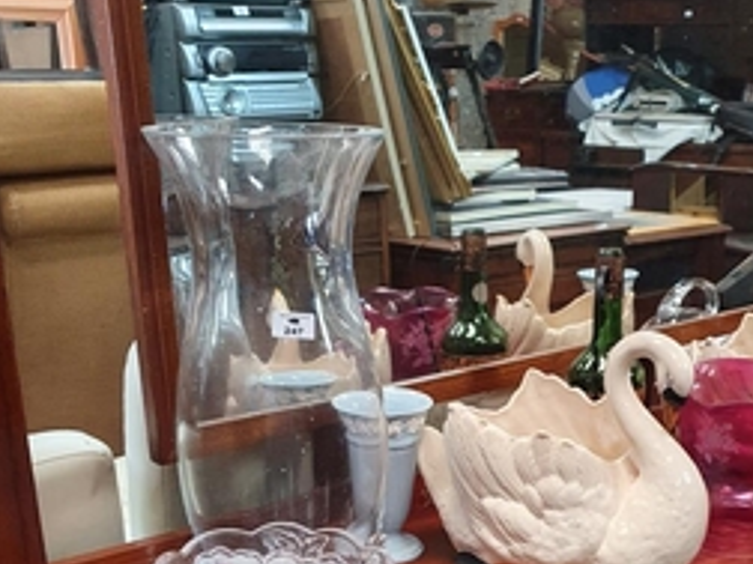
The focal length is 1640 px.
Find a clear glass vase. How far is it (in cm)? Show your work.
Pixel: (270, 317)
Edges: (264, 120), (276, 520)
Size in pixels = √((276 − 264)² + (520 − 120)²) = 400 px
Physical size ≈ 36.4 cm
Distance from the camera = focal length × physical size ÷ size in pixels = 1640 × 36.4 ÷ 400 = 149.2 cm
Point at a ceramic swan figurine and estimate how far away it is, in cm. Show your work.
Pixel: (572, 484)
Edges: (434, 499), (694, 470)
Size in pixels = √((694 − 434)² + (499 − 470)²) = 262 px
Physical size ≈ 23.4 cm
Distance from the camera = focal length × physical size ÷ size in pixels = 1640 × 23.4 ÷ 262 = 146.5 cm
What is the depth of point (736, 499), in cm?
166.6
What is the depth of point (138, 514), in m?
1.578
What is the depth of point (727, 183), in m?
2.036
